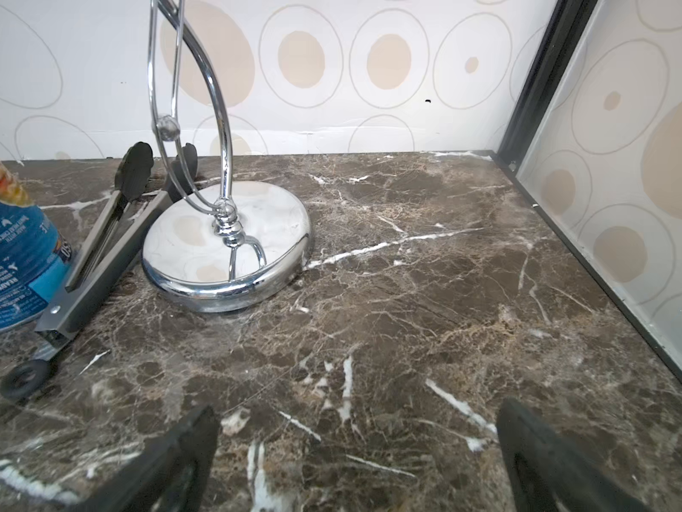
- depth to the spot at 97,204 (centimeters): 32.1
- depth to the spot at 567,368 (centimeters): 19.8
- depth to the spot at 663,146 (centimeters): 25.6
